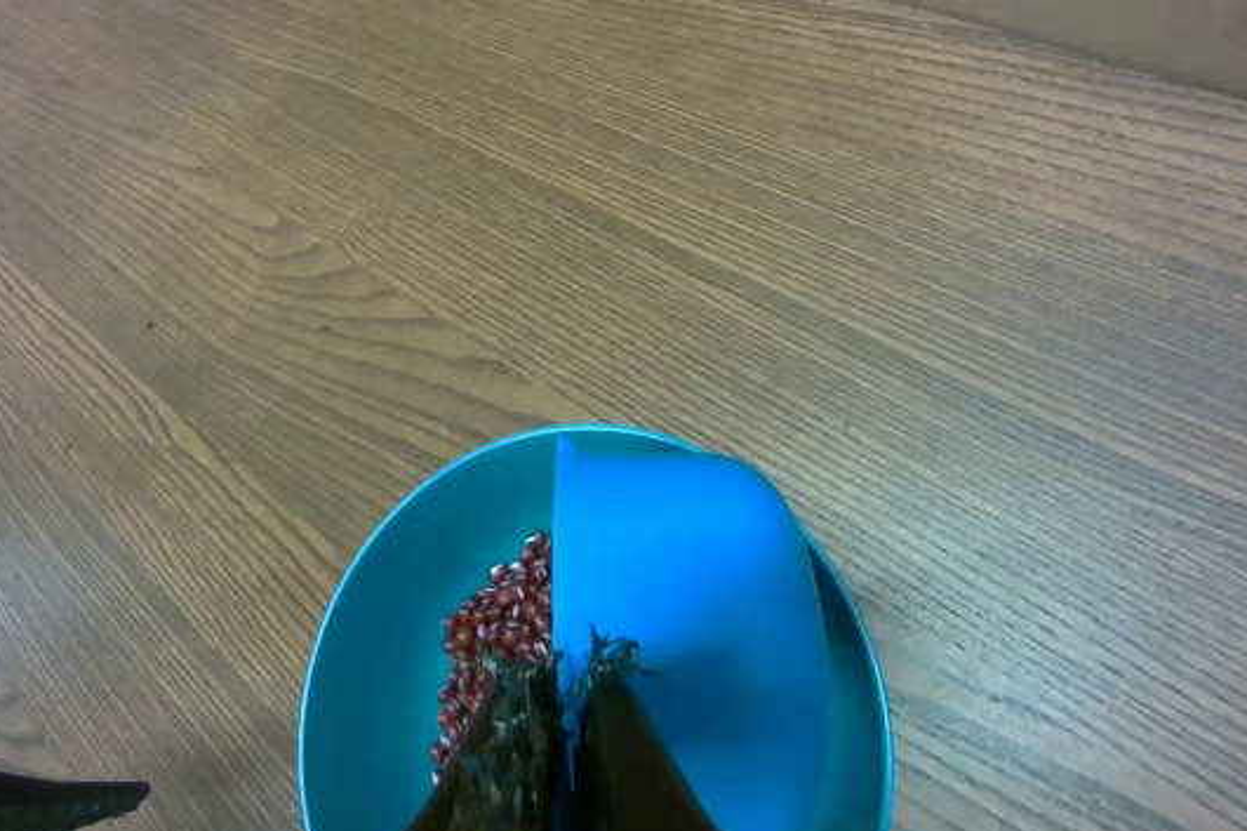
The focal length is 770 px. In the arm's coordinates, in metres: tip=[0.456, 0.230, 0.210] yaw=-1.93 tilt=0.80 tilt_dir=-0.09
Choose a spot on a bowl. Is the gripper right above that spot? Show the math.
Bowl: at (455, 528)
Where the gripper would land: (733, 694)
Gap right in the picture ~ -0.084 m
Gap up in the picture ~ 0.053 m
Picture right, in the arm's axes = (cos(yaw), sin(yaw)) = (cos(-1.93), sin(-1.93)) = (-0.352, -0.936)
Picture up, in the arm's axes = (-sin(yaw), cos(yaw)) = (0.936, -0.352)
Move = gap right * picture right + gap up * picture up = -0.084 * (-0.352, -0.936) + 0.053 * (0.936, -0.352) = (0.079, 0.060) m
Target = tip + move = (0.456, 0.230) + (0.079, 0.060) = (0.535, 0.290) m
Distance to move = sqrt(0.079**2 + 0.060**2) = 0.099 m
Lined up (within 0.02 m)? 0.099 >= 0.02, so no
